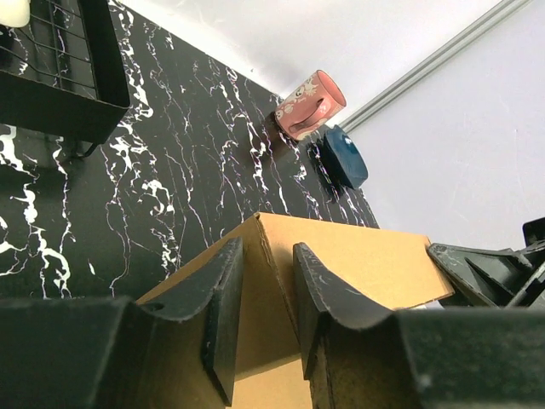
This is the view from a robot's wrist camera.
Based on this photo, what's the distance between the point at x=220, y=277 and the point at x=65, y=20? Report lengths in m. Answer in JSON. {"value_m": 0.435}
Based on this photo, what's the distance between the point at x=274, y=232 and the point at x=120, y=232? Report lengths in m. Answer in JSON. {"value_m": 0.202}
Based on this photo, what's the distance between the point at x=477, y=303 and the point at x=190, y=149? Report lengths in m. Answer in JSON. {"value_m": 0.356}
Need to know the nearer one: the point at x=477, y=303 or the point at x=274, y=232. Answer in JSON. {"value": "point at x=274, y=232"}
